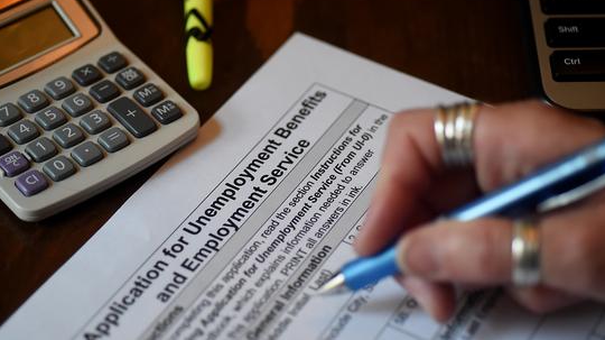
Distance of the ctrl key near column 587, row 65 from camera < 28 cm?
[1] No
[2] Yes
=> 1
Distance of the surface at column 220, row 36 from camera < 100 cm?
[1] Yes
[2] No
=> 1
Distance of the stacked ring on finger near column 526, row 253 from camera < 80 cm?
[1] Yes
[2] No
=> 1
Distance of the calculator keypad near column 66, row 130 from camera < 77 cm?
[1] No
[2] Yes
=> 2
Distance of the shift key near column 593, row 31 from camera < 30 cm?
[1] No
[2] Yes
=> 1
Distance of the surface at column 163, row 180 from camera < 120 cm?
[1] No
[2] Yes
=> 2
